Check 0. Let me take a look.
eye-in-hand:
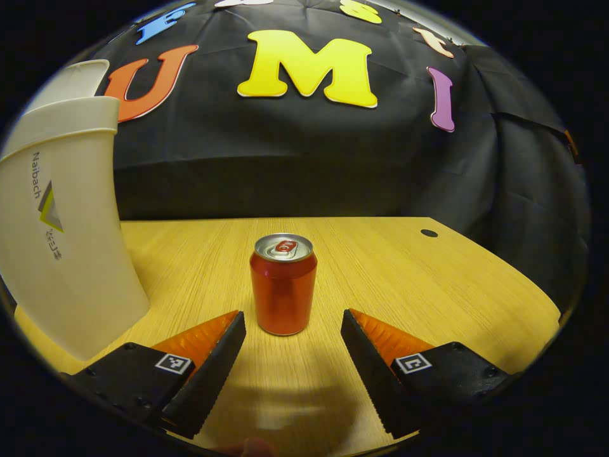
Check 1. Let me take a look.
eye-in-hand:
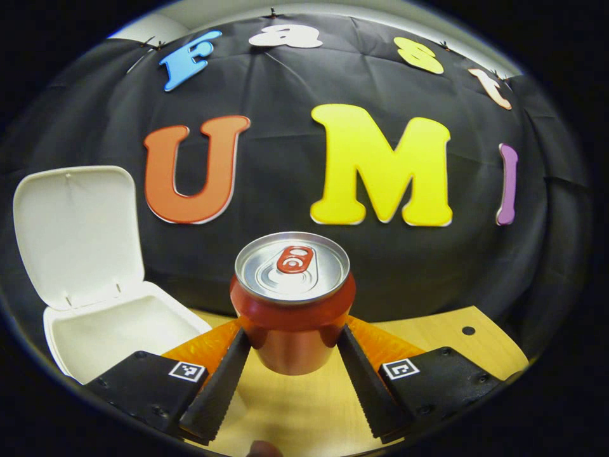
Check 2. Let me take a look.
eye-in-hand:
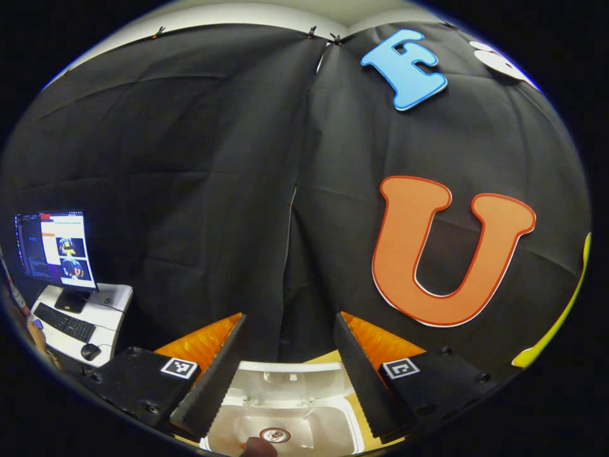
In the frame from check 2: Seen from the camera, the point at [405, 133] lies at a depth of 36.7 cm.
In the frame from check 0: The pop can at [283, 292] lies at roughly 16.0 cm from the camera.
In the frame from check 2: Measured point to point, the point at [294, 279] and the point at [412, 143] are 52.5 cm apart.
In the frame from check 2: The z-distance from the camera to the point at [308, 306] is 60.0 cm.
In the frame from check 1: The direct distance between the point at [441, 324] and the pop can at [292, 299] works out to 66.0 cm.
